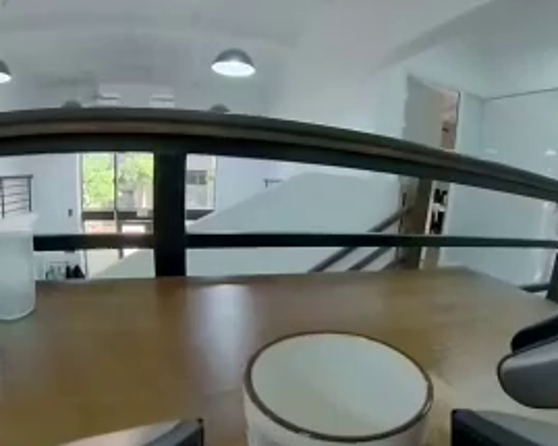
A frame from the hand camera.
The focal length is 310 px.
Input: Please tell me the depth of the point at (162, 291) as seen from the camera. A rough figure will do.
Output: 46 cm
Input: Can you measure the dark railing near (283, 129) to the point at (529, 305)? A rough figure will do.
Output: 57 cm
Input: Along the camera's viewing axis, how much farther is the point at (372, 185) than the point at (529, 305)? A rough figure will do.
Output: 201 cm
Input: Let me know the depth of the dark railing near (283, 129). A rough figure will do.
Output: 60 cm
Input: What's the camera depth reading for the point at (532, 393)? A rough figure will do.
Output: 9 cm
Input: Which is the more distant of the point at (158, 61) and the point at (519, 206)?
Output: the point at (158, 61)
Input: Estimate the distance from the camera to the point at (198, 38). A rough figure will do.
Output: 439 cm
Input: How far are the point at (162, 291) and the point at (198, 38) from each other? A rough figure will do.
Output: 494 cm
